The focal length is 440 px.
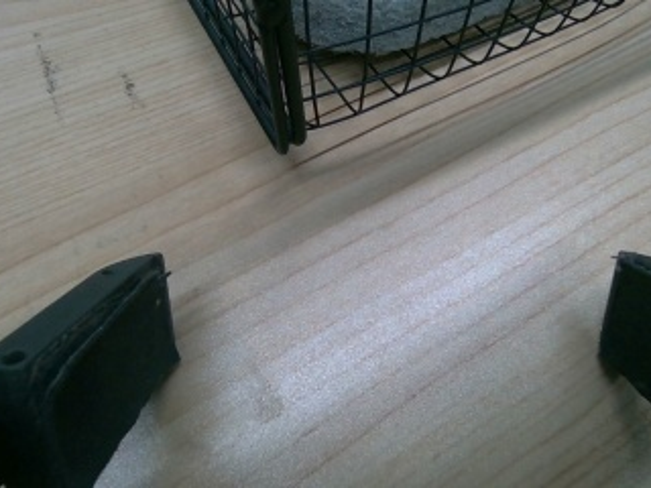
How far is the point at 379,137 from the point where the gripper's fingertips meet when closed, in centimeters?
3.9

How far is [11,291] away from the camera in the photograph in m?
0.11

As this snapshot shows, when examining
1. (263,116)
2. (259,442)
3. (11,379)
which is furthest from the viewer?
(263,116)

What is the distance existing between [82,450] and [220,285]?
49mm

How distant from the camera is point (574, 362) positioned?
0.10 meters

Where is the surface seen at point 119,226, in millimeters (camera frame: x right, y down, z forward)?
(-52, -4, 113)

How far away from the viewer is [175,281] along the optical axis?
0.348 ft

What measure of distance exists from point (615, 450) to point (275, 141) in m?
0.10

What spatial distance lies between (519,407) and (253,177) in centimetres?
8.4

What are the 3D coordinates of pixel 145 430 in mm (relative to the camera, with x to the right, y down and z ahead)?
(-37, 38, 92)

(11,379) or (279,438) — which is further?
(279,438)

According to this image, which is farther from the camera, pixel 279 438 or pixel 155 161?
pixel 155 161

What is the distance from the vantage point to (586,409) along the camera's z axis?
0.09 meters

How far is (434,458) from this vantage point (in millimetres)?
87

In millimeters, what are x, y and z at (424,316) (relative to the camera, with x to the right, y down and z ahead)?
(23, 16, 100)

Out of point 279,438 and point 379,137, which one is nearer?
point 279,438

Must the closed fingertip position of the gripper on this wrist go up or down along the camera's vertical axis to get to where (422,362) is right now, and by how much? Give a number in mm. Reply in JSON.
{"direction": "down", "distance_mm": 18}

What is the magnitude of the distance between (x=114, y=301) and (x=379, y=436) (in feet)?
0.19

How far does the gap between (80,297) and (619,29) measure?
0.17 metres

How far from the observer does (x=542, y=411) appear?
90 mm

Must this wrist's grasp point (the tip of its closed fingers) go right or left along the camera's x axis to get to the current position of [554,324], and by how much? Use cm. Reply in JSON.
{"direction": "right", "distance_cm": 3.9}

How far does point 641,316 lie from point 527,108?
7.4cm

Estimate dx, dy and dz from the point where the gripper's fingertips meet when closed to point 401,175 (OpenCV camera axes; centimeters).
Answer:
(0.7, -2.6, 0.5)

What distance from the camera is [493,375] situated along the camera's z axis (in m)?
0.09

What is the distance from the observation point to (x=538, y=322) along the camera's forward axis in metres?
0.10

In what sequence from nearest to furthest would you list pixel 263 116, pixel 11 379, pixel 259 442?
pixel 11 379, pixel 259 442, pixel 263 116

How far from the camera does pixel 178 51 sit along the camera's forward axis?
14.2 cm
